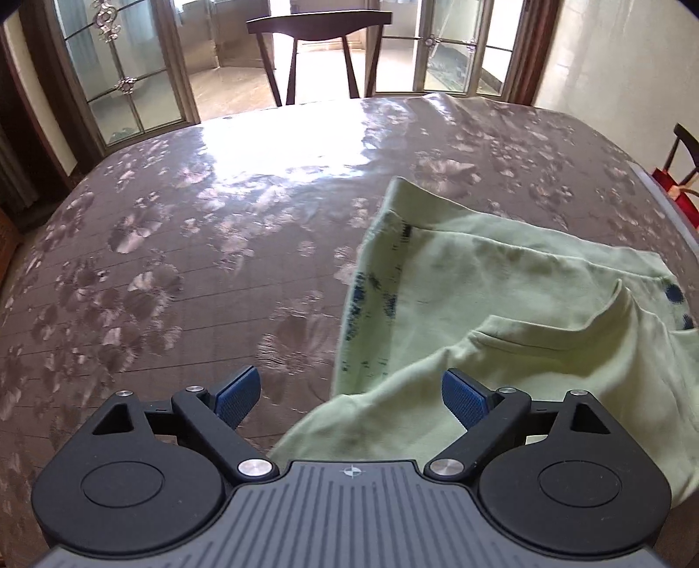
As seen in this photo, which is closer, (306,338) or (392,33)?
(306,338)

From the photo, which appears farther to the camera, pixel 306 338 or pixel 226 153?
pixel 226 153

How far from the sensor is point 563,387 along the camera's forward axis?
21.3 centimetres

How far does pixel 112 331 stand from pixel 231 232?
16.9 centimetres

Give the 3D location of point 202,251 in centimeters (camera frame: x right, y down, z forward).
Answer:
(-15.9, -4.6, 32.3)

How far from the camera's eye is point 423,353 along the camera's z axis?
25.6 cm

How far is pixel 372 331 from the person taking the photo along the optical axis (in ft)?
0.87

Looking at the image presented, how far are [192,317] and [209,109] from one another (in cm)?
251.9

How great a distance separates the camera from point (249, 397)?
123mm

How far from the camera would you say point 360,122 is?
462mm

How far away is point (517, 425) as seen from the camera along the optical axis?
78 millimetres

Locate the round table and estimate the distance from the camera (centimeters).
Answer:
(197,262), 31.5 centimeters

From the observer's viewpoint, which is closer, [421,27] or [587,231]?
[587,231]

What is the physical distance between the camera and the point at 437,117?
18.99 inches

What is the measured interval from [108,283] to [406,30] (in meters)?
2.31

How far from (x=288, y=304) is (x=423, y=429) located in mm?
157

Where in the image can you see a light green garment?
(503, 315)

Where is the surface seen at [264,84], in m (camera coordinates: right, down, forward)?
(-0.744, -1.777, 2.307)

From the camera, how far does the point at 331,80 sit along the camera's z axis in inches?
84.94
